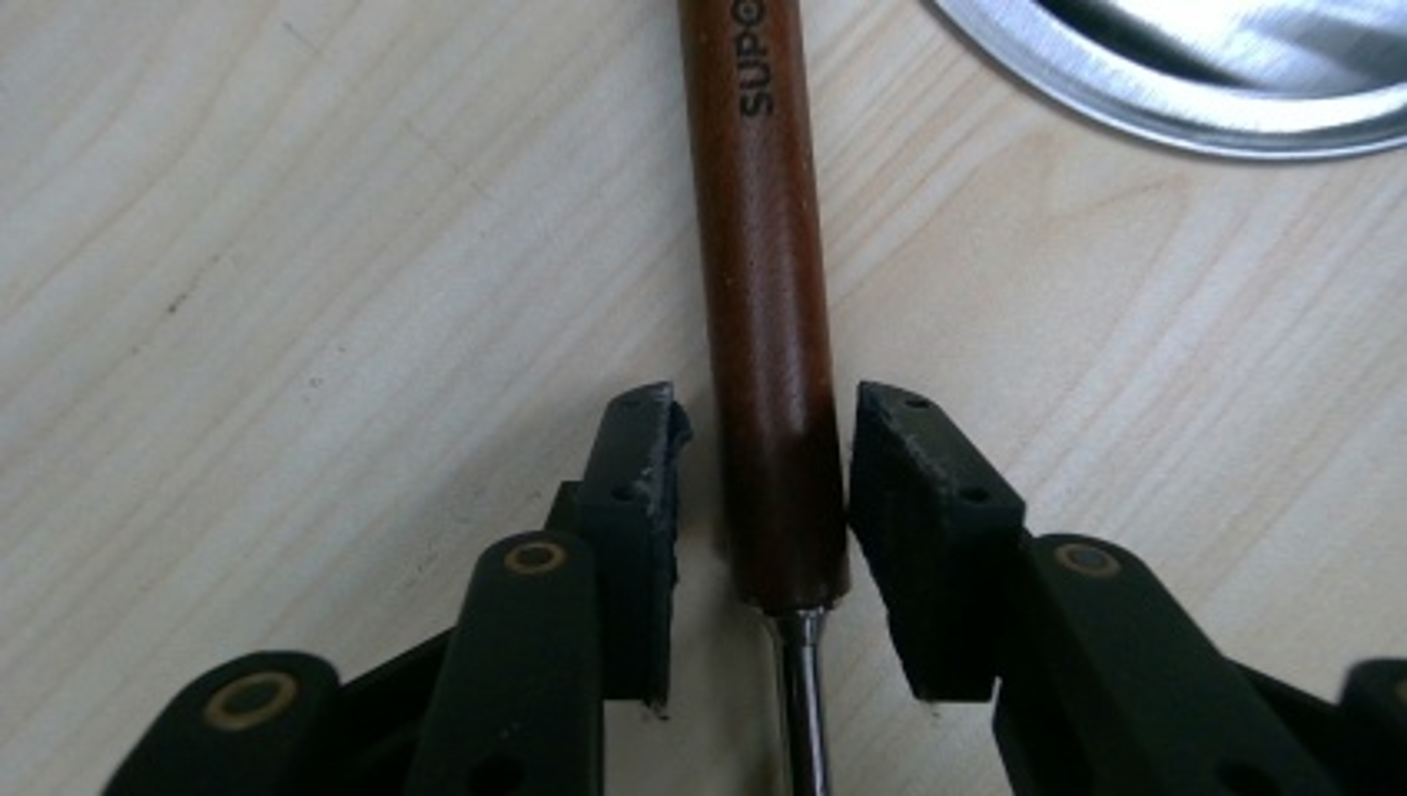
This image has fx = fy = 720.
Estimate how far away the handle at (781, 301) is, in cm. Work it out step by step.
Actual size ~ 1.4 cm
Edges: (709, 308), (822, 298)
Apparent size = sqrt((822 - 709)**2 + (308 - 298)**2) = 113 px
Depth = focal length * actual size / apparent size = 720 * 1.4 / 113 = 8.9 cm
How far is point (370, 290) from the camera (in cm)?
11.8
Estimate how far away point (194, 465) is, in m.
0.118
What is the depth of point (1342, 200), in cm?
11.5
